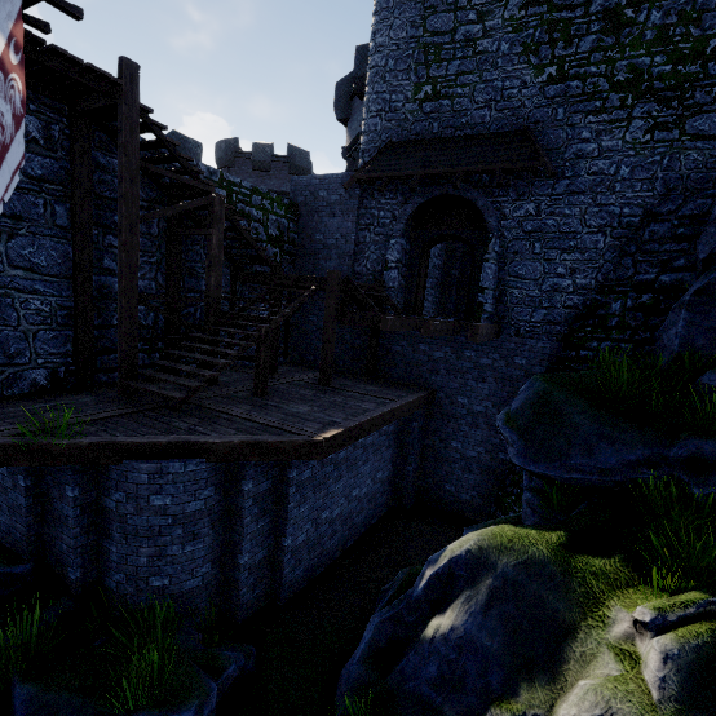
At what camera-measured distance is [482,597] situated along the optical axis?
5950mm

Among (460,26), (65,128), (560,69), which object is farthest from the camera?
(460,26)

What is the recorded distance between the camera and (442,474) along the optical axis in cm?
1378

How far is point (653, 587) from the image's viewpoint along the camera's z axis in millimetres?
5520

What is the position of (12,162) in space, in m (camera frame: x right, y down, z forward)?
(-4.62, -2.59, 5.50)

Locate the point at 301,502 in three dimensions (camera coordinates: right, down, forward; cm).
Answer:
(-121, 309, 863)

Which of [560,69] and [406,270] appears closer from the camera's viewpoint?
[560,69]

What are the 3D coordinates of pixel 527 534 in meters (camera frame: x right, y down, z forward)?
(2.63, 2.75, 6.37)

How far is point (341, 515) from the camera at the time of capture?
10.4 m

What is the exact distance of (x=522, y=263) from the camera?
12.4 meters

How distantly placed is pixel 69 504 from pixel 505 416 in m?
8.47

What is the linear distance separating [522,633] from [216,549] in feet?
17.3

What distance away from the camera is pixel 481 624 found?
19.0 feet

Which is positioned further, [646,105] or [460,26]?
[460,26]

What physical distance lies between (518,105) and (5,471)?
15.0 metres

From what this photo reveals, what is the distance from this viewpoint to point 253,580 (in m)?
8.01

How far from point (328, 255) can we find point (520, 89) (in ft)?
24.5

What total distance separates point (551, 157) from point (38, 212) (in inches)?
497

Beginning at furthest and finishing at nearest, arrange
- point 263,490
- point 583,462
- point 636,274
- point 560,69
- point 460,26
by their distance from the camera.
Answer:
point 460,26 → point 560,69 → point 636,274 → point 263,490 → point 583,462

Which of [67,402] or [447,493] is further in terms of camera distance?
[447,493]

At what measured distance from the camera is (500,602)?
585cm

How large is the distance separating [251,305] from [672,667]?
34.6 ft

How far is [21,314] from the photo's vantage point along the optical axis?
8310 mm
